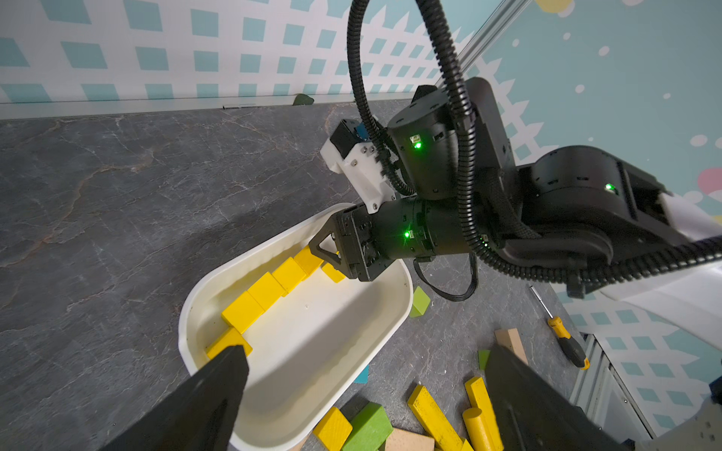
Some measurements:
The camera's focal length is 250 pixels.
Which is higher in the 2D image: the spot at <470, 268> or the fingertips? The spot at <470, 268>
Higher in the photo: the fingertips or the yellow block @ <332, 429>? The fingertips
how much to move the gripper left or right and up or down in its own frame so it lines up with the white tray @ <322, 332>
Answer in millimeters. 53 millimeters left, 177 millimeters down
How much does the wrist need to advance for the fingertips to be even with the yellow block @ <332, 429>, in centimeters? ~8.0 centimeters
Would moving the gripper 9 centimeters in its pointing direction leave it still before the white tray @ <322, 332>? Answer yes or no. Yes
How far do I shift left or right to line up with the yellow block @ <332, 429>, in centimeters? 3.4 centimeters left
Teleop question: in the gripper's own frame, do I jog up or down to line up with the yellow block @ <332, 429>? Down
